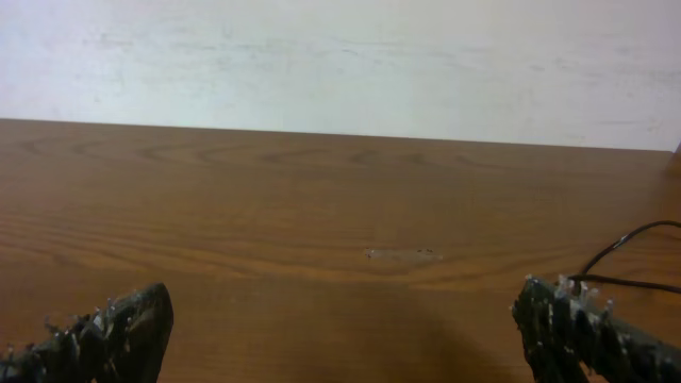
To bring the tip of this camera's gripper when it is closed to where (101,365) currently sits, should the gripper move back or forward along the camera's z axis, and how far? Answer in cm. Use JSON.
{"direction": "back", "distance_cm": 2.6}

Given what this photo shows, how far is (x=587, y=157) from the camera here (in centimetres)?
56.6

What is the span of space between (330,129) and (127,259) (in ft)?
1.229

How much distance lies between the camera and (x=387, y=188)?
0.461 meters

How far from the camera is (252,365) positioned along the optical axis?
0.250 meters

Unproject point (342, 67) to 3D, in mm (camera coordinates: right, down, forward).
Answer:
(8, -196, 551)

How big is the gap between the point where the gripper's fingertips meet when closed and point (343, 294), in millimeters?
221

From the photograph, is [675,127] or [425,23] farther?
[675,127]

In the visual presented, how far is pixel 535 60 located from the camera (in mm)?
534

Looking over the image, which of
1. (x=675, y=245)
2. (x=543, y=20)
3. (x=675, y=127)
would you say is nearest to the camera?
(x=675, y=245)

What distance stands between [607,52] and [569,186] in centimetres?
22.8

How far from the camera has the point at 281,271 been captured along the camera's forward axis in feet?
1.078

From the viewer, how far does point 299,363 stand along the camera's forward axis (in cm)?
25.3

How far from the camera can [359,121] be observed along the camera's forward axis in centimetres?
59.6

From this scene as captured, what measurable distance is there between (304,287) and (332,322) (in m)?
0.044

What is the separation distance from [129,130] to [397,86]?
1.533ft

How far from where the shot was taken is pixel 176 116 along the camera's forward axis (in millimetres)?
605

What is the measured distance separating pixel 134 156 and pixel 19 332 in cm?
30.5

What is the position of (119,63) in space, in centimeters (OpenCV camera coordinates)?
(-35.7, -20.8, 56.1)

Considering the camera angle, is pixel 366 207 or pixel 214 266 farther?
pixel 366 207

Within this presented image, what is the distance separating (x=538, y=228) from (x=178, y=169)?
0.474 meters

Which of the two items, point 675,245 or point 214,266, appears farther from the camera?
point 675,245

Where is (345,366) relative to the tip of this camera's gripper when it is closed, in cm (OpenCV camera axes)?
(0.6, 9.4, 15.6)

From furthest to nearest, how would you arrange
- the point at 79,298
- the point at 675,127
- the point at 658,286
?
the point at 675,127 → the point at 658,286 → the point at 79,298

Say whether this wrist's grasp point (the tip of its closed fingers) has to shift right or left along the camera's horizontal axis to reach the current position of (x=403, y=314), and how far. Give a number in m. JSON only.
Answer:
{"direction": "right", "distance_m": 0.056}

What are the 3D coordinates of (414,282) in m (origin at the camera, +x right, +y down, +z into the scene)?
(0.072, 0.086, 0.323)

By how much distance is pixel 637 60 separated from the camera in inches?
20.75
